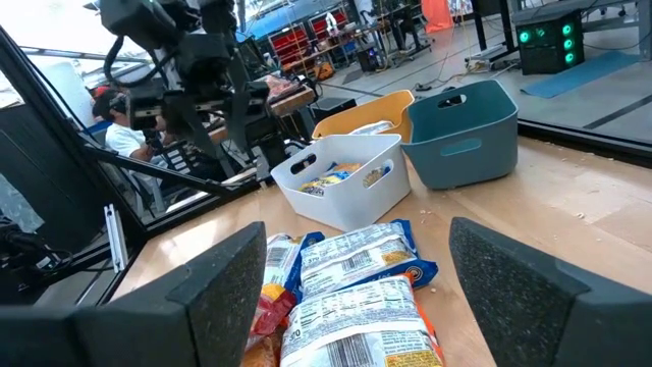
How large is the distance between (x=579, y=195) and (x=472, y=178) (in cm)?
11.4

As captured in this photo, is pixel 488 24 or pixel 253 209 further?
pixel 488 24

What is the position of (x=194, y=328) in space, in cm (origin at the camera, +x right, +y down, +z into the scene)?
(-2.5, 2.7, 6.3)

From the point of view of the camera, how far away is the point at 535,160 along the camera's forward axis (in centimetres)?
42.2

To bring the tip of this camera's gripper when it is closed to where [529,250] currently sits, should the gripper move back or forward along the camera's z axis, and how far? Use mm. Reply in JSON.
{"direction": "back", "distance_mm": 31}

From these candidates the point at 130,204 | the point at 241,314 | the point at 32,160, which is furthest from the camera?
the point at 32,160

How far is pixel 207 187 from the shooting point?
0.745 meters

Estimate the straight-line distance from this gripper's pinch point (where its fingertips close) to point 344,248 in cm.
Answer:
25.7

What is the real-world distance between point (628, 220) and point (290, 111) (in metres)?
1.826

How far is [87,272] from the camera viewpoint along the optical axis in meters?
0.755

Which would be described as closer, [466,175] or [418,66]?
[466,175]

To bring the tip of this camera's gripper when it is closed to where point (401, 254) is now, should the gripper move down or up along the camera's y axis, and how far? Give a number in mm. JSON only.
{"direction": "down", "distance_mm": 47}

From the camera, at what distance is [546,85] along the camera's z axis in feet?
8.066

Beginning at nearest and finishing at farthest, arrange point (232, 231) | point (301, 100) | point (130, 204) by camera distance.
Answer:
1. point (232, 231)
2. point (130, 204)
3. point (301, 100)

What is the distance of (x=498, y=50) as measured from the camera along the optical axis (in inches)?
124.08

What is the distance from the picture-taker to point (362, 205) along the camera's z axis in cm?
43.3

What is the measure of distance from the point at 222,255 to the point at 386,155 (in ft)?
1.232

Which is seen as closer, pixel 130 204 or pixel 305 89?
pixel 130 204

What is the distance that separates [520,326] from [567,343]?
13mm

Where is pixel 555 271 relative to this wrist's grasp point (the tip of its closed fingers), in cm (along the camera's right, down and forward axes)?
(3.6, -0.1, -4.3)

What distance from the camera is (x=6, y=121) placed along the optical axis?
263.0 centimetres

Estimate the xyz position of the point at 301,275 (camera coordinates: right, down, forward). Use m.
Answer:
(-0.027, 0.099, 0.363)

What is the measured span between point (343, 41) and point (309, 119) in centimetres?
233.0

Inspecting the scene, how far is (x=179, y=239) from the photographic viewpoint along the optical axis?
661mm

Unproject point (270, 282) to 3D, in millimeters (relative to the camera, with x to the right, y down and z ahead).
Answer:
(-61, 106, 361)

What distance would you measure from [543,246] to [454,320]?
11.4 centimetres

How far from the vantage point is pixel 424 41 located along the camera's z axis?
4.354 metres
